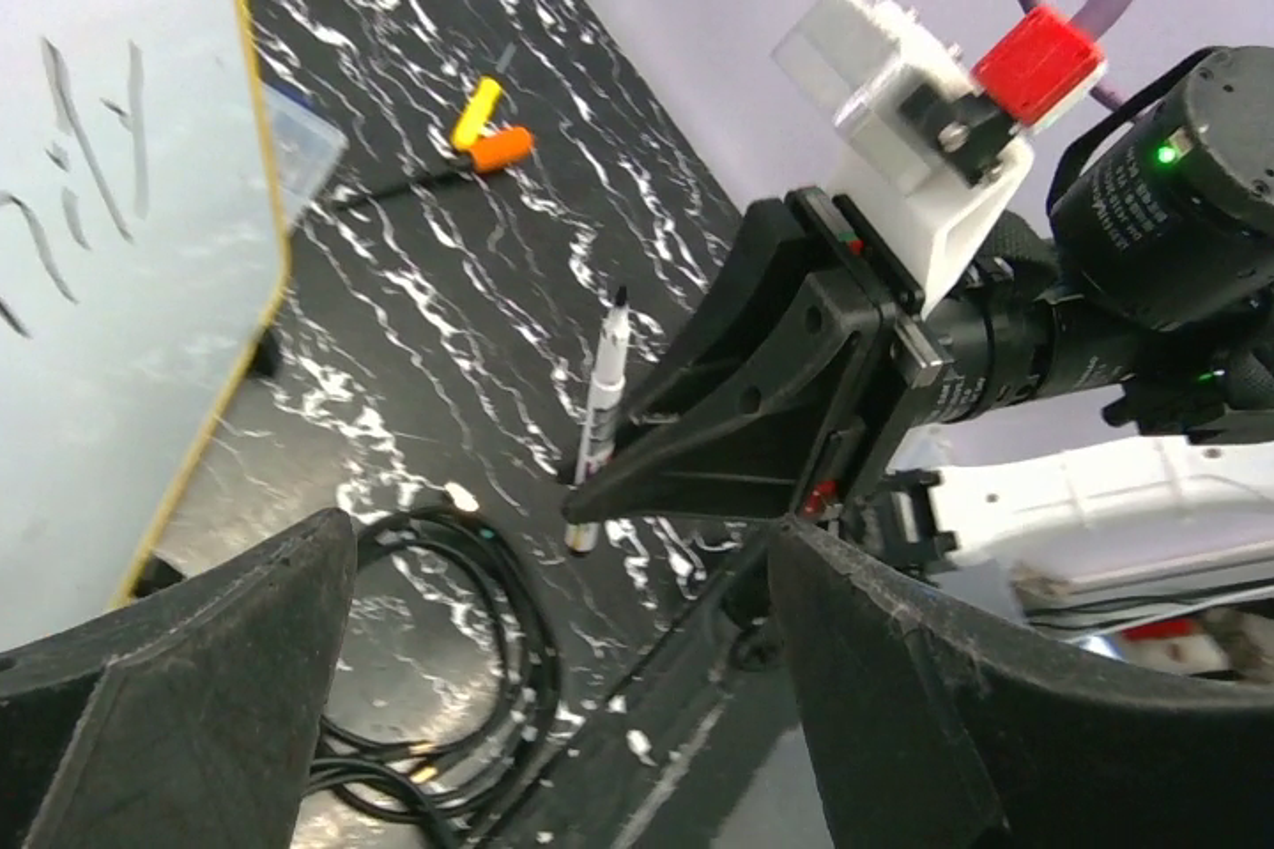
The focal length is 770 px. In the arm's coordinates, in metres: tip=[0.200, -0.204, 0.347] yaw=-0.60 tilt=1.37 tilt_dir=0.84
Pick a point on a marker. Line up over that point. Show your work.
Marker: pixel (607, 379)
Going straight down, the gripper lands at: (231, 698)
Offset right in the picture ≈ 0.045 m
Offset up in the picture ≈ 0.068 m
Picture right, in the arm's axes = (cos(yaw), sin(yaw)) = (cos(-0.60), sin(-0.60)) = (0.825, -0.565)
Picture up, in the arm's axes = (-sin(yaw), cos(yaw)) = (0.565, 0.825)
Move = offset right × picture right + offset up × picture up = 0.045 × (0.825, -0.565) + 0.068 × (0.565, 0.825) = (0.076, 0.031) m
Target = tip + move = (0.200, -0.204) + (0.076, 0.031) = (0.276, -0.173) m
Distance to move = √(0.076² + 0.031²) = 0.082 m
Lined up before the move (within 0.02 m)? 0.082 ≥ 0.02, so no
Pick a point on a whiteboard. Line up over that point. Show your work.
Whiteboard: pixel (61, 246)
Going straight down, the gripper lands at: (231, 698)
Offset right in the picture ≈ -0.112 m
Offset up in the picture ≈ 0.119 m
Picture right, in the arm's axes = (cos(yaw), sin(yaw)) = (cos(-0.60), sin(-0.60)) = (0.825, -0.565)
Picture up, in the arm's axes = (-sin(yaw), cos(yaw)) = (0.565, 0.825)
Move = offset right × picture right + offset up × picture up = -0.112 × (0.825, -0.565) + 0.119 × (0.565, 0.825) = (-0.025, 0.161) m
Target = tip + move = (0.200, -0.204) + (-0.025, 0.161) = (0.175, -0.043) m
Distance to move = √((-0.025)² + 0.161²) = 0.163 m
Lined up before the move (within 0.02 m)? 0.163 ≥ 0.02, so no
